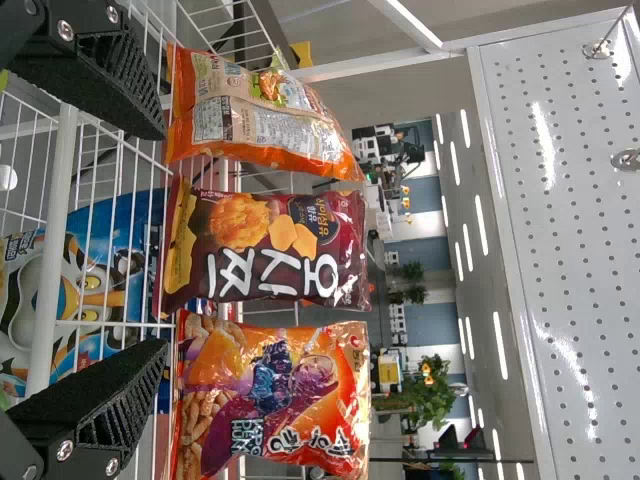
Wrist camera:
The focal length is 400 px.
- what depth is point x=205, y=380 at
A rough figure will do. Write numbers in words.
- Thirty-eight centimetres.
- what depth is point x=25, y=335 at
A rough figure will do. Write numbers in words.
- Forty-two centimetres.
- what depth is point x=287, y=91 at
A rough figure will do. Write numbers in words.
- Forty-eight centimetres.
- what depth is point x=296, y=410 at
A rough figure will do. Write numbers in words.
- Thirty-nine centimetres.
